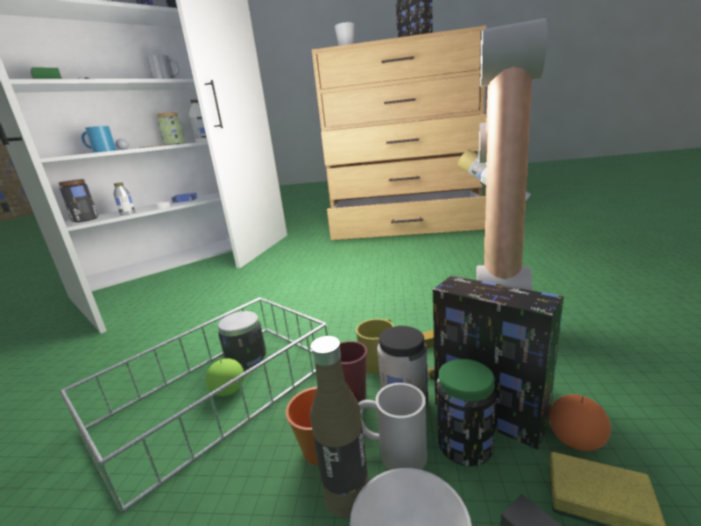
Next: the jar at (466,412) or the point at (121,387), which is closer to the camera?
jar at (466,412)
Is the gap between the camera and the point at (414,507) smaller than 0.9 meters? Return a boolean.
true
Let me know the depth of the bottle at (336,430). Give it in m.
0.396
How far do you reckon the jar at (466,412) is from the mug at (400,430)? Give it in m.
0.088
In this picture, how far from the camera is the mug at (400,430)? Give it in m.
0.461
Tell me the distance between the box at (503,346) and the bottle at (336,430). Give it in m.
0.250
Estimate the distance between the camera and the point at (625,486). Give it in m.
0.418
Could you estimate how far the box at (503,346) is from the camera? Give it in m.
0.485
